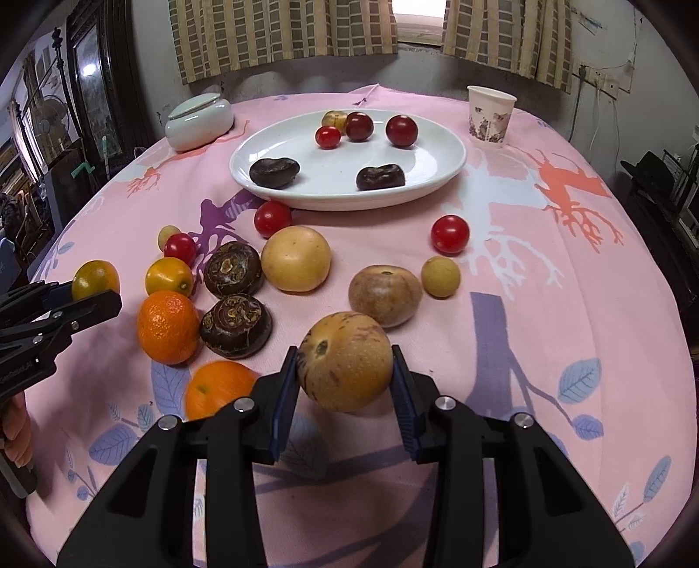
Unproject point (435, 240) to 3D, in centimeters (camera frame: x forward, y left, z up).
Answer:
(18.6, -6.5, 3.3)

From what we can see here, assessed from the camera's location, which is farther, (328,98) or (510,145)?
(328,98)

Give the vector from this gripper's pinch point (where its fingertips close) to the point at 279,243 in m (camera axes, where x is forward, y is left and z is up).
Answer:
(0.035, 0.043, 0.063)

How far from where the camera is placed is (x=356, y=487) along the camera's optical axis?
0.336 feet

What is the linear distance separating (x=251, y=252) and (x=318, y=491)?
14.9 cm

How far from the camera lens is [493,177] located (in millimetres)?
247

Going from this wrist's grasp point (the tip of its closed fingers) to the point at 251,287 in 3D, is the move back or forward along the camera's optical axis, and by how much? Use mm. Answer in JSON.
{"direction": "forward", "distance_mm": 39}

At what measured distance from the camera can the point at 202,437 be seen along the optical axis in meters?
0.064

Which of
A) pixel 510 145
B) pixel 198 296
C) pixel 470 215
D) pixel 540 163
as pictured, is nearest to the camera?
pixel 198 296

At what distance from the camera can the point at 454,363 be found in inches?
5.41

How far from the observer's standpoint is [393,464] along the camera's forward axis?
0.356 feet

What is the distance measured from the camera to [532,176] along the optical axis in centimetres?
24.5

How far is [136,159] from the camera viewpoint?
0.395 meters

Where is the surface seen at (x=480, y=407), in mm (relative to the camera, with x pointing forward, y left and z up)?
(120, -72, -65)

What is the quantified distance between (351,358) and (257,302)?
0.270ft

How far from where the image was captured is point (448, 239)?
0.179 meters

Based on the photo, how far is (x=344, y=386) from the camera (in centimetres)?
9.3

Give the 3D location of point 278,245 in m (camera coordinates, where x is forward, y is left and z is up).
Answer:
(0.164, 0.043, 0.025)

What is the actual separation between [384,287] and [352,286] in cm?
2.0

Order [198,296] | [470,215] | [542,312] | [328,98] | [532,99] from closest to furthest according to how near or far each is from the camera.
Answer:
[542,312], [198,296], [470,215], [328,98], [532,99]

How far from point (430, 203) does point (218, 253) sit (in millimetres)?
181

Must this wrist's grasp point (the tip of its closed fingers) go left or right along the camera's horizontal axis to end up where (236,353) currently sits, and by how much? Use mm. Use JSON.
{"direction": "left", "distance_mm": 64}

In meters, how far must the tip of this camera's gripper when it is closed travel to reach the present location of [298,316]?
0.050

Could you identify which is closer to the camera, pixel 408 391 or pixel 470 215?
pixel 408 391

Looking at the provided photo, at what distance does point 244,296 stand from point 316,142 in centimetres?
25.2

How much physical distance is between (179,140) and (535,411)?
0.582 m

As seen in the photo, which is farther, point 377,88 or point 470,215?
point 377,88
